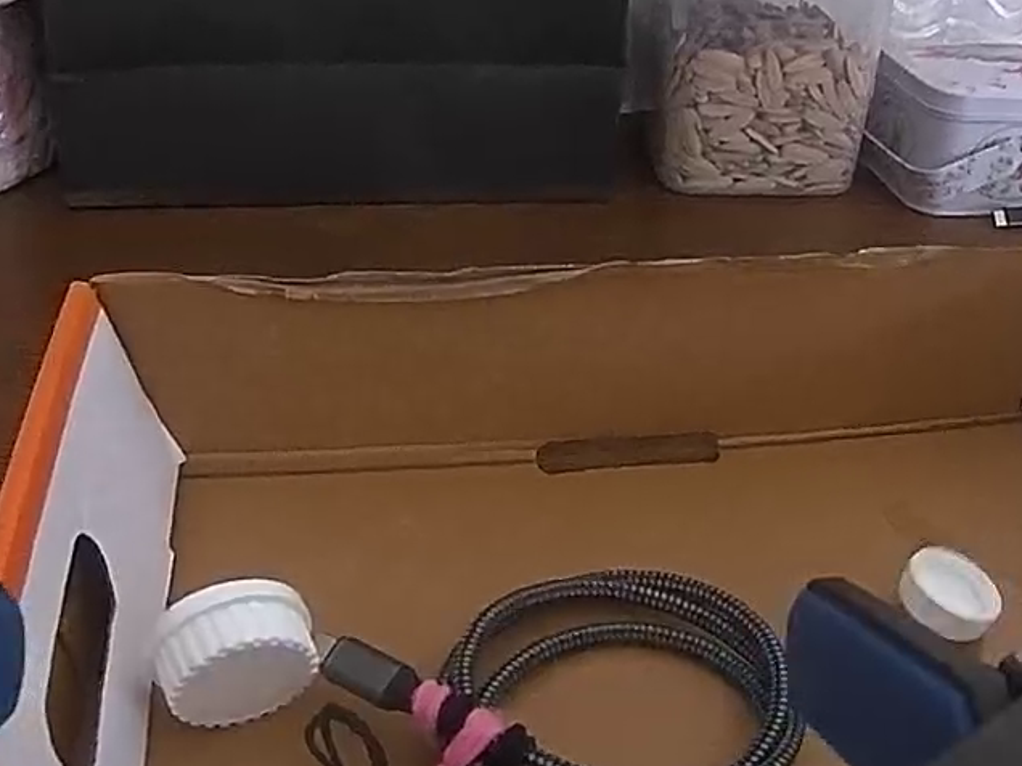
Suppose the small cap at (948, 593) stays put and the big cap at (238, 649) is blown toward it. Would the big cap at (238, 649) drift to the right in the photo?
Yes.
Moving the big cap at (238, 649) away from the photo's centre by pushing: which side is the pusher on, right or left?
Right.
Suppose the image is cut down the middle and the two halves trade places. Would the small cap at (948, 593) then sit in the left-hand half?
Yes.
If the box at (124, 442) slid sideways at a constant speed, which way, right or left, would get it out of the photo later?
Right.
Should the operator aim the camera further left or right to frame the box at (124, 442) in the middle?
Left.
